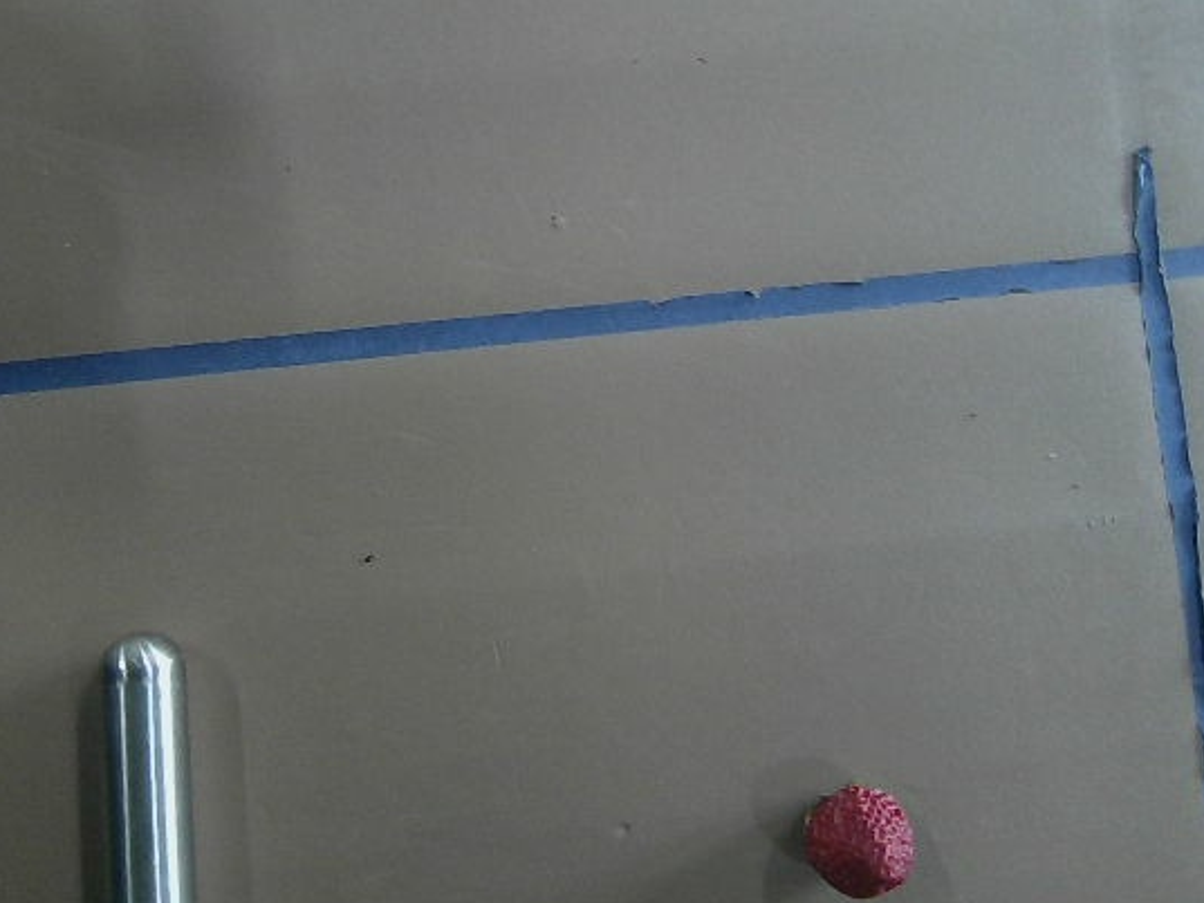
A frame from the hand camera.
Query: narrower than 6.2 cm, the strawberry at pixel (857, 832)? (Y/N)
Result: Y.
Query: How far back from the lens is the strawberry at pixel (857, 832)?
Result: 11.9 in.
